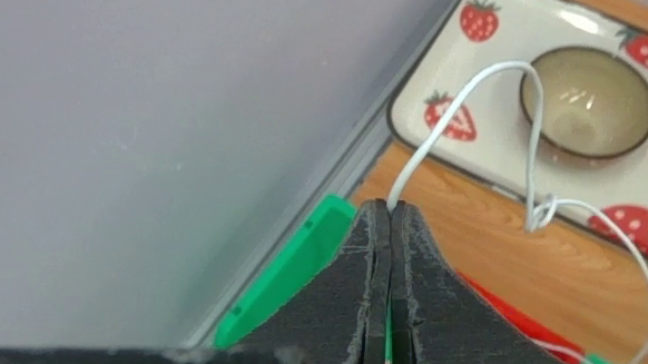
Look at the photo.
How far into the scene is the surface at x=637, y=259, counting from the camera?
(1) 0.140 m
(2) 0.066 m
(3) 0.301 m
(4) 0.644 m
4
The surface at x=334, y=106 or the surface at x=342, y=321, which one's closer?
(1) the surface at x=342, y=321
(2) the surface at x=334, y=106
1
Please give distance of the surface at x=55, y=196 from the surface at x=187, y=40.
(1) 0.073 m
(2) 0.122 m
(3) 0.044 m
2
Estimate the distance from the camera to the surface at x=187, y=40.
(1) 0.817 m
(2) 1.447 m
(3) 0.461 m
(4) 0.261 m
3
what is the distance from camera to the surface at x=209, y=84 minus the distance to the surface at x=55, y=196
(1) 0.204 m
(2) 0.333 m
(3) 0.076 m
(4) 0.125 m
3
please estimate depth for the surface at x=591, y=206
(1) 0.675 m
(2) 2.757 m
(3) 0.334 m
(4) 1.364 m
1
